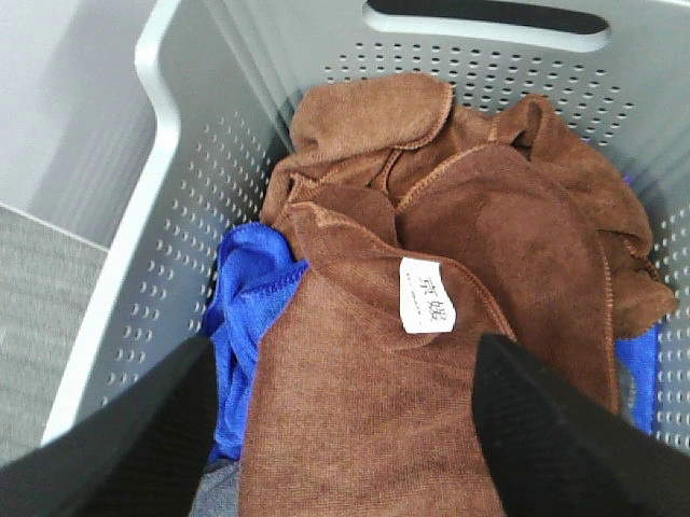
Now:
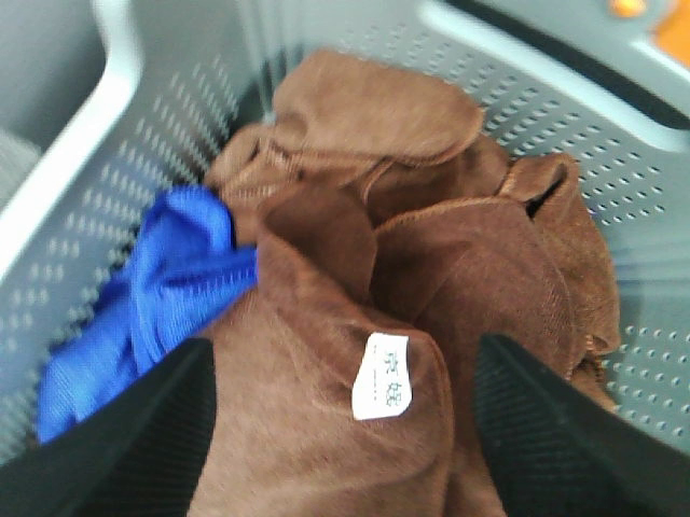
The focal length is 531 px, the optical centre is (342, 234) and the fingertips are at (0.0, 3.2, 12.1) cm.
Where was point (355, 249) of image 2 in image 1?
[376, 214]
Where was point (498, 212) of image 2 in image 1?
[487, 154]
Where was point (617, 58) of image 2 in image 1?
out of view
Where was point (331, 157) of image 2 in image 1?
[348, 167]
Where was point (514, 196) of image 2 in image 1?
[500, 140]
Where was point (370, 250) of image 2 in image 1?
[388, 212]
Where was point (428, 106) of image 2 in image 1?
[404, 94]
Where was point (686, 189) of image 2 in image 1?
[634, 76]
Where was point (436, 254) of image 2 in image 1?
[457, 213]
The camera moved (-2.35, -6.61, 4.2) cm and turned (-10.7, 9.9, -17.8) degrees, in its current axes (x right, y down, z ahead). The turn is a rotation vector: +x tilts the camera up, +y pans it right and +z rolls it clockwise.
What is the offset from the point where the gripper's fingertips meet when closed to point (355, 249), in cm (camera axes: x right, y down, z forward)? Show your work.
In image 1: (376, 214)
Lens distortion: small
Corrected for the turn = (376, 214) rotated by (10.7, -9.9, 17.8) degrees = (305, 111)
Shift in y = 111 - 249 = -138 px
Pixels from centre = 111 - 234 = -123 px
Depth = (focal length * move down - pixels from centre * move ahead) / shift = (531 * (-6.61) - (-123) * 4.2) / (-138) = (-3509.91 - (-516.6)) / (-138) = -2993.31 / (-138) = 21.7 cm
Right of the camera = (x - centre x) * depth / focal length = (355 - 342) * 21.7 / 531 = 0.5 cm
Down from the camera = (y - centre y) * depth / focal length = (249 - 234) * 21.7 / 531 = 0.6 cm
From the fingertips = (right, down, depth) - fingertips = (0.5, 0.6, 21.7) - (0.0, 3.2, 12.1) = (0.5, -2.6, 9.6) cm
Between the fingers? no
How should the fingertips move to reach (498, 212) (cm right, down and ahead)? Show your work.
In image 1: (487, 154)
Lens distortion: small
Corrected for the turn = (487, 154) rotated by (10.7, -9.9, 17.8) degrees = (429, 90)
Shift in y = 90 - 212 = -122 px
Pixels from centre = 90 - 234 = -144 px
Depth = (focal length * move down - pixels from centre * move ahead) / shift = (531 * (-6.61) - (-144) * 4.2) / (-122) = (-3509.91 - (-604.8)) / (-122) = -2905.11 / (-122) = 23.8 cm
Right of the camera = (x - centre x) * depth / focal length = (498 - 342) * 23.8 / 531 = 7.0 cm
Down from the camera = (y - centre y) * depth / focal length = (212 - 234) * 23.8 / 531 = -1.0 cm
From the fingertips = (right, down, depth) - fingertips = (7.0, -1.0, 23.8) - (0.0, 3.2, 12.1) = (7.0, -4.2, 11.7) cm
Between the fingers? no
